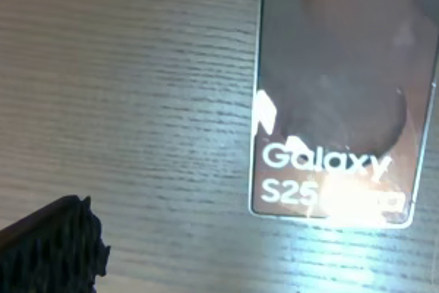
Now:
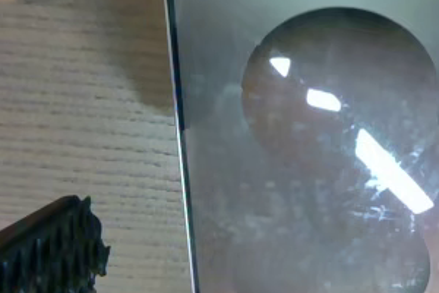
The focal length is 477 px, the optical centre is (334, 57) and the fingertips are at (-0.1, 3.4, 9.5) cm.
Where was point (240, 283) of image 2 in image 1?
[285, 121]
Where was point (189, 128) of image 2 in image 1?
[266, 8]
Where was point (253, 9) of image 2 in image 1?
out of view
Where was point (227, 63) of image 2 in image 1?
out of view
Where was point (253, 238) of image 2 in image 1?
[298, 84]
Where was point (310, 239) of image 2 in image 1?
[333, 86]
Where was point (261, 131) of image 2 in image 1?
[308, 10]
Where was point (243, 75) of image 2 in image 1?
out of view
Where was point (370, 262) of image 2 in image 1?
[369, 107]
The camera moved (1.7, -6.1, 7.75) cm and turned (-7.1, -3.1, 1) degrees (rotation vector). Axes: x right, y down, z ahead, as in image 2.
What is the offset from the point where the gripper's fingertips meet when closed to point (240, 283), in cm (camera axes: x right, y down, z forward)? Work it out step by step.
Same point in image 1: (285, 121)
Lens distortion: small
Corrected for the turn = (285, 121) rotated by (7.1, 3.1, -1) degrees = (312, 62)
Parallax in y = 62 - 283 = -221 px
Pixels from centre = 62 - 57 = 5 px
Depth = (focal length × move down - pixels from centre × move ahead) / parallax = (477 × (-6.1) - 5 × 7.75) / (-221) = (-2909.7 - 38.75) / (-221) = -2948.45 / (-221) = 13.3 cm
Right of the camera = (x - centre x) × depth / focal length = (240 - 334) × 13.3 / 477 = -2.6 cm
Down from the camera = (y - centre y) × depth / focal length = (283 - 57) × 13.3 / 477 = 6.3 cm
Offset = (right, down, depth) - fingertips = (-2.6, 6.3, 13.3) - (-0.1, 3.4, 9.5) = (-2.5, 2.9, 3.8) cm
Is that point where the fingertips would close? no
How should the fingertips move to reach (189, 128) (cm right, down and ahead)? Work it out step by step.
Same point in image 1: (266, 8)
Lens distortion: small
Corrected for the turn = (266, 8) rotated by (7.1, 3.1, -1) degrees = (290, -51)
Parallax in y = -51 - 128 = -179 px
Pixels from centre = -51 - 57 = -108 px
Depth = (focal length × move down - pixels from centre × move ahead) / parallax = (477 × (-6.1) - (-108) × 7.75) / (-179) = (-2909.7 - (-837)) / (-179) = -2072.7 / (-179) = 11.6 cm
Right of the camera = (x - centre x) × depth / focal length = (189 - 334) × 11.6 / 477 = -3.5 cm
Down from the camera = (y - centre y) × depth / focal length = (128 - 57) × 11.6 / 477 = 1.7 cm
Offset = (right, down, depth) - fingertips = (-3.5, 1.7, 11.6) - (-0.1, 3.4, 9.5) = (-3.4, -1.7, 2.1) cm
Is that point where the fingertips would close? no
